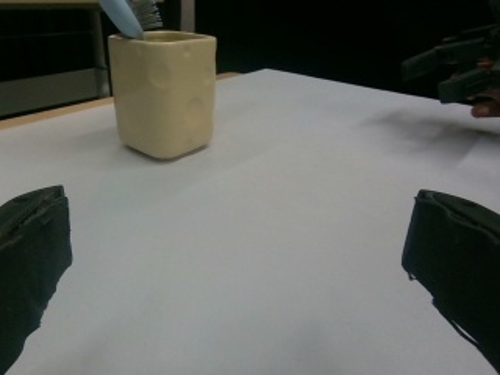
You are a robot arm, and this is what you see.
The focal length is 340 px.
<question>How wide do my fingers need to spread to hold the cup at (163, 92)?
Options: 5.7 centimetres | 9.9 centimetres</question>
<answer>9.9 centimetres</answer>
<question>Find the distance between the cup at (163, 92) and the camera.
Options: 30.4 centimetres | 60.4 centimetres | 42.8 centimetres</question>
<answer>30.4 centimetres</answer>
